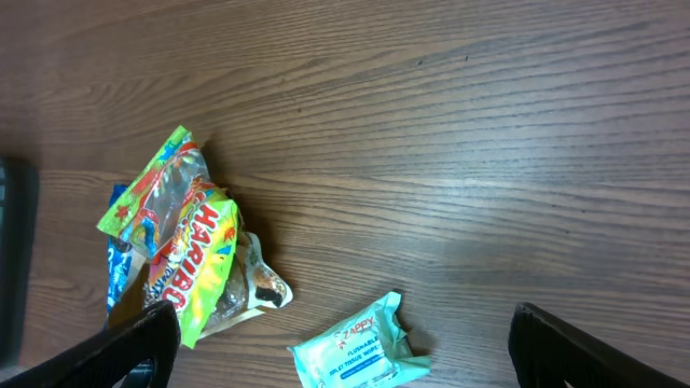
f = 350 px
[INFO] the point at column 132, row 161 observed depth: 0.460 meters.
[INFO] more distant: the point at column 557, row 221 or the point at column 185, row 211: The point at column 185, row 211.
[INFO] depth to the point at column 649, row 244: 0.249 meters.
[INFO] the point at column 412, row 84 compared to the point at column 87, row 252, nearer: The point at column 412, row 84.
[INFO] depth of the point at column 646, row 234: 0.250 meters.
